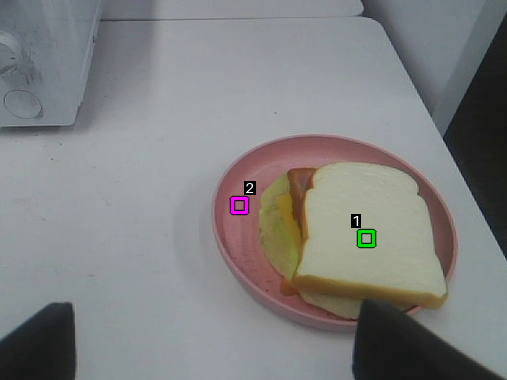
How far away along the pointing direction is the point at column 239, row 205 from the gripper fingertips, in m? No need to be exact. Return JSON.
{"value_m": 0.32}
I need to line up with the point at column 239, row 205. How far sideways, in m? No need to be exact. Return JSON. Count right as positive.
{"right_m": 0.03}
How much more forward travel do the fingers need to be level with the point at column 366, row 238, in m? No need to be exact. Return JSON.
{"value_m": 0.24}
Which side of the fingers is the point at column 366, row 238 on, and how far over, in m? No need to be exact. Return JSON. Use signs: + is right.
{"right_m": 0.12}
